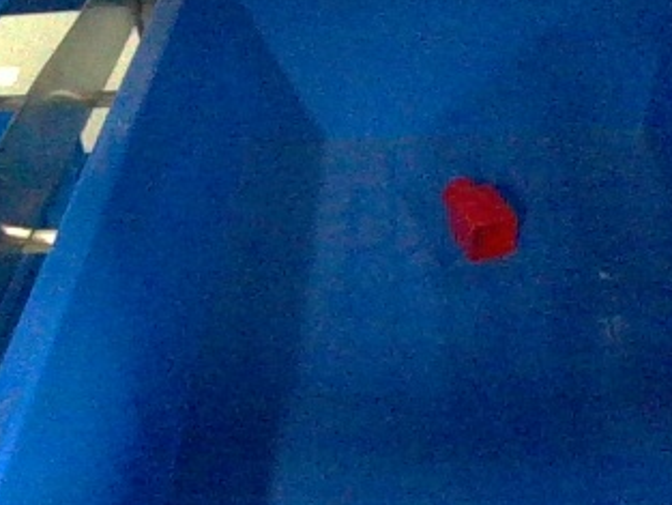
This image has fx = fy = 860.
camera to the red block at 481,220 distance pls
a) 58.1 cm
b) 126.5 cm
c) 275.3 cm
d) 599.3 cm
a) 58.1 cm
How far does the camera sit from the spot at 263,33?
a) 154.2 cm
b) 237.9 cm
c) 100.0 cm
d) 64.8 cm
d) 64.8 cm
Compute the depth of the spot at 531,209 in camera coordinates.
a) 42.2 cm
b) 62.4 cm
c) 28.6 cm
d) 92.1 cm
b) 62.4 cm
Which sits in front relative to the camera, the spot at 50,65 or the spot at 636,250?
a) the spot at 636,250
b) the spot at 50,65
a) the spot at 636,250
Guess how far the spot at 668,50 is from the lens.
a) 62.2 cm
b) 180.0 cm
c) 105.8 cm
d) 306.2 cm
a) 62.2 cm
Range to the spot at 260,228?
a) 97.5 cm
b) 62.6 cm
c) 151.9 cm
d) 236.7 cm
b) 62.6 cm
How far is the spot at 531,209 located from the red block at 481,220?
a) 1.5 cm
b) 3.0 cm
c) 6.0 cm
c) 6.0 cm
